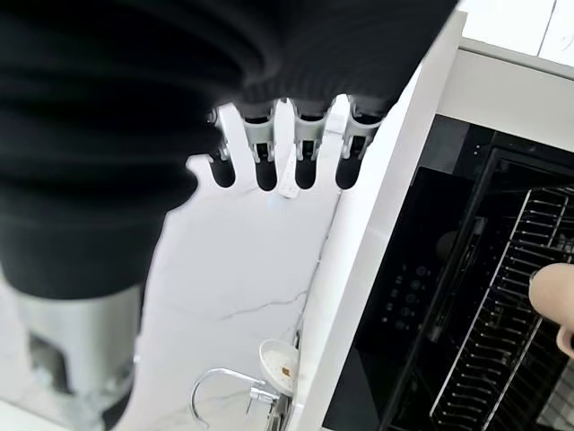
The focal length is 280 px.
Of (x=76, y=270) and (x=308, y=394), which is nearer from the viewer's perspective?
(x=76, y=270)

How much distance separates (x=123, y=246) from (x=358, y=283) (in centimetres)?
27.0

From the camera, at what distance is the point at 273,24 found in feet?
0.198

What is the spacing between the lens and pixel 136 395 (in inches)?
34.06

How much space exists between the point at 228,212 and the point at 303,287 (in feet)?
0.895

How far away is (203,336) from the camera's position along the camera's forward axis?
0.796 meters

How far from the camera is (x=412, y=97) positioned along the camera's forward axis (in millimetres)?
265

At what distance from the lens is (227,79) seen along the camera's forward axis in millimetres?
63

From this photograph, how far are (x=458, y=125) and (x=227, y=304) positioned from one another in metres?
0.643

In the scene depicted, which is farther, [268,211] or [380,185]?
[268,211]

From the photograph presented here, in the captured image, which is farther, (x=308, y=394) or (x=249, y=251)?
(x=249, y=251)

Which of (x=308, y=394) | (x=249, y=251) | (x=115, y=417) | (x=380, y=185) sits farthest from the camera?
(x=249, y=251)

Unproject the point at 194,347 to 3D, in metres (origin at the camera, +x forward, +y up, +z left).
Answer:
(0.806, -0.334, 0.225)

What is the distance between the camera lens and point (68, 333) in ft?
0.210

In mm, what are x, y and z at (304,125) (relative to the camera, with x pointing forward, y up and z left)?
(146, 53, -16)

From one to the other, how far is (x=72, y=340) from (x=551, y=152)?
0.472 meters

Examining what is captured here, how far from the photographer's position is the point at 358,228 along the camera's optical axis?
1.057ft

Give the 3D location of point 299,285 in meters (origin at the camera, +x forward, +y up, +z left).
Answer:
(0.730, -0.147, -0.067)

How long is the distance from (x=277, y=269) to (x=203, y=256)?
201 mm

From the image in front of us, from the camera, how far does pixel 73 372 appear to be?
0.066m

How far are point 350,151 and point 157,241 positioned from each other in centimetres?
10.9

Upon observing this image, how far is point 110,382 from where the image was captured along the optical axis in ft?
0.235

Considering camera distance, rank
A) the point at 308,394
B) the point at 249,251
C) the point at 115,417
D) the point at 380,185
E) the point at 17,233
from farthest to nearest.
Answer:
the point at 249,251 → the point at 308,394 → the point at 380,185 → the point at 115,417 → the point at 17,233
